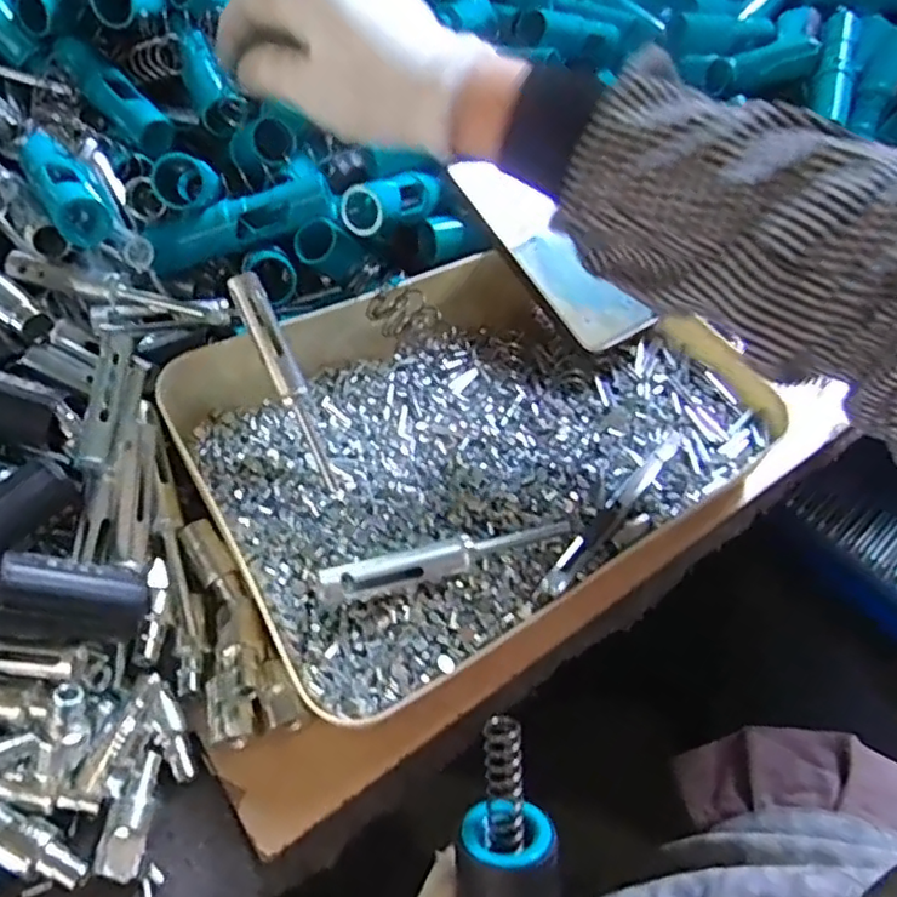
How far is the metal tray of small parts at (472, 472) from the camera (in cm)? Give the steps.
Edges: (244, 578), (724, 338)
Real size: about 31.9 cm
Size in the image = sqrt((724 - 244)^2 + (578 - 338)^2) = 537 px
Focal length: about 730 px
Depth = focal length * real size / size in the image = 730 * 31.9 / 537 = 43.4 cm
